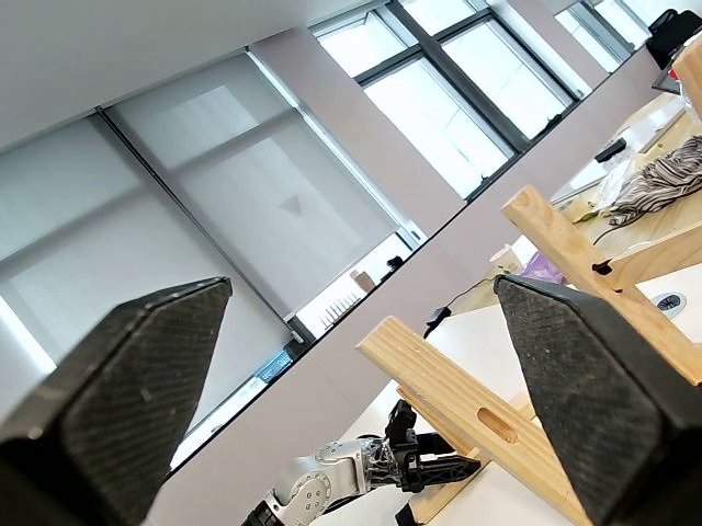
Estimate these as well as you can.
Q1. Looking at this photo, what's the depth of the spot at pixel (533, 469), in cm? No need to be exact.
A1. 23 centimeters

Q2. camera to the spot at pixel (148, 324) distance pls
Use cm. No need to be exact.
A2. 6 centimeters

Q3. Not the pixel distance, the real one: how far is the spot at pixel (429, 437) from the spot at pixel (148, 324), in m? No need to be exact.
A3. 0.45 meters

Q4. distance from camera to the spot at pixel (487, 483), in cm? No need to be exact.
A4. 39 centimeters

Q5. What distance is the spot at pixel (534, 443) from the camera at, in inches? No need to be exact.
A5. 9 inches

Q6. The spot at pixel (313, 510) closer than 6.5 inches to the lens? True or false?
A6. false

